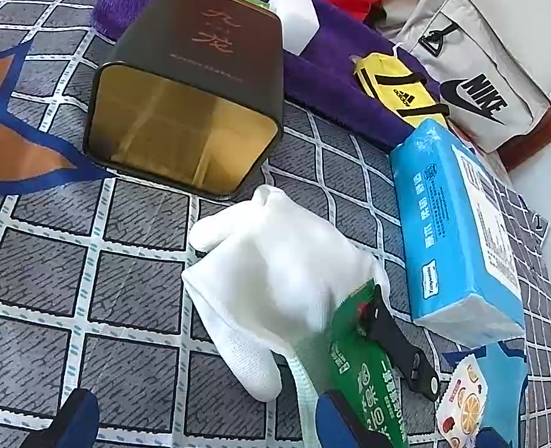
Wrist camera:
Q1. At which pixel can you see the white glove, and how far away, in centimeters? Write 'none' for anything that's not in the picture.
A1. [268, 267], 15.6 cm

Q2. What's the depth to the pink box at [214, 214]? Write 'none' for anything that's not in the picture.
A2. none

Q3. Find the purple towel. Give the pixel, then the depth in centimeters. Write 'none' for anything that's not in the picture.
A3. [335, 80], 26.4 cm

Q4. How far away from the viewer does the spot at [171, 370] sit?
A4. 13.1 cm

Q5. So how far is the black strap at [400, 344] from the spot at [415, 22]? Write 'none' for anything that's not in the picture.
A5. 43.8 cm

